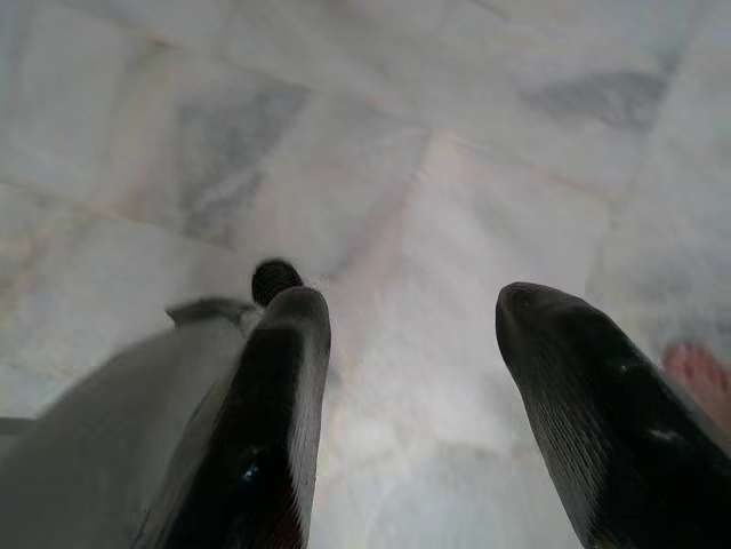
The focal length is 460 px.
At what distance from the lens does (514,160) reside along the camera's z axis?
25.25 inches

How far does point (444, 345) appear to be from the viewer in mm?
639

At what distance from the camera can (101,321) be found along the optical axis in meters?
0.649

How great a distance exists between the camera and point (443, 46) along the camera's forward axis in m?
0.641

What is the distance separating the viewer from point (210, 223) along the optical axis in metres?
0.644

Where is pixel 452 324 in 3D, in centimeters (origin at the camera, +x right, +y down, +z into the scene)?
(12.3, 7.6, 63.9)

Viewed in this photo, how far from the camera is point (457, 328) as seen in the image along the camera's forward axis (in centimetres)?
63.9

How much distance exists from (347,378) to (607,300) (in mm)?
376

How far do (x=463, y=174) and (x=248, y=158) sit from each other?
29.8 centimetres

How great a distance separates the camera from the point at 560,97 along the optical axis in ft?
2.110

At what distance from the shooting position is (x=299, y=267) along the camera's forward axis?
2.102ft

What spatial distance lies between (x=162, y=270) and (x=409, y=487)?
0.457 meters

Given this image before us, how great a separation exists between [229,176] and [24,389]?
0.416 metres

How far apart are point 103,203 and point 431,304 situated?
1.572ft

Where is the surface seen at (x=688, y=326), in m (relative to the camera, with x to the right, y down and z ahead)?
(0.451, 0.080, 0.640)

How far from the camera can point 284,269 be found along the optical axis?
633 millimetres

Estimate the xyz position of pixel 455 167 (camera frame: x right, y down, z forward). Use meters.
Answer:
(0.126, -0.140, 0.641)

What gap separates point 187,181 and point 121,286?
17.4 cm
